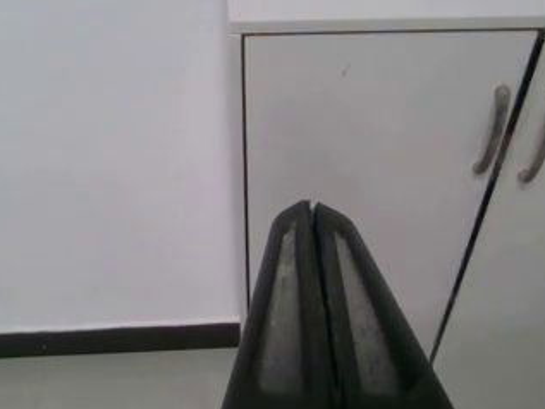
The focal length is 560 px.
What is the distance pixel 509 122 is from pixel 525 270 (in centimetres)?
19.0

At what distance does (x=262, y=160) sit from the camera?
18.21 inches

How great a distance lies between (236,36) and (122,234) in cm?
50.9

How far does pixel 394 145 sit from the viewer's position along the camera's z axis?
0.473 meters

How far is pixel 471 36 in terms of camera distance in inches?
16.69

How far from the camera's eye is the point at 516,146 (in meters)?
0.491

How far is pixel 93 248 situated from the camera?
0.849 meters

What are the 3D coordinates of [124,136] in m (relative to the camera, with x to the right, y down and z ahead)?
(-0.192, -0.086, 0.735)

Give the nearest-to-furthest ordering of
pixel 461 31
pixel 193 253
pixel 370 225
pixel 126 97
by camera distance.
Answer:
pixel 461 31 → pixel 370 225 → pixel 126 97 → pixel 193 253

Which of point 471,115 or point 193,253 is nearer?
point 471,115

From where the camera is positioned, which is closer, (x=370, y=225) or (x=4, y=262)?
(x=370, y=225)

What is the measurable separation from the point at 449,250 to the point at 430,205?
2.70 inches

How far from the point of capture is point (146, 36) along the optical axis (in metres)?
0.661

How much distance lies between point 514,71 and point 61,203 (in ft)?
1.990

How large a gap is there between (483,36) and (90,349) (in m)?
0.824

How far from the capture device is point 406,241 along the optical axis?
0.548 m

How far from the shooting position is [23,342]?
957 mm

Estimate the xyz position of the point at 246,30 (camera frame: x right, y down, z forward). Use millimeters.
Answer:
(-18, -118, 396)

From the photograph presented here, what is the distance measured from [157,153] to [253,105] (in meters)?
0.353

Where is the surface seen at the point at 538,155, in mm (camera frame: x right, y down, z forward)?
(229, -41, 493)

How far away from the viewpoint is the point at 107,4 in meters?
0.637

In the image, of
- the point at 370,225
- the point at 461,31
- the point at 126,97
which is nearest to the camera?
the point at 461,31

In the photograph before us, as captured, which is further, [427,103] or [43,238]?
[43,238]
